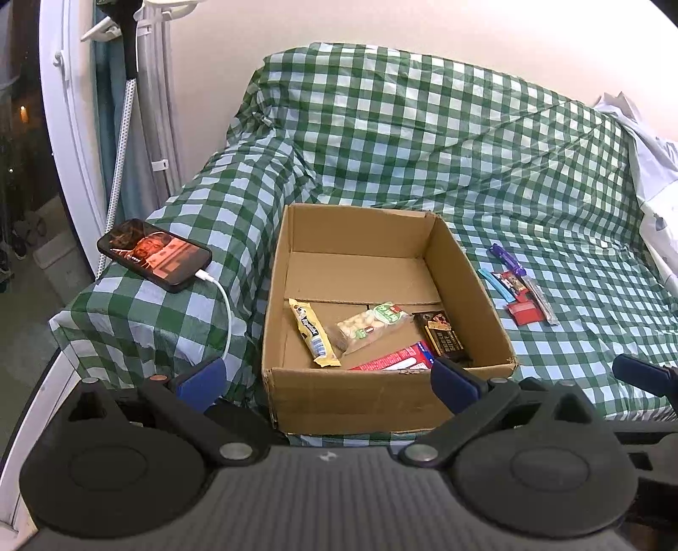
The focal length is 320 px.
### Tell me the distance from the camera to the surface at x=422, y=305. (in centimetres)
about 51.1 cm

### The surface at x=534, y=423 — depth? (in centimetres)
about 6.3 cm

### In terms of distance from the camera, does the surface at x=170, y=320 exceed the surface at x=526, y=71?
nope

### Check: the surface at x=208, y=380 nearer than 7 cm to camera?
nope

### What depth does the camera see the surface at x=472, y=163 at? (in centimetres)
about 74.6 cm

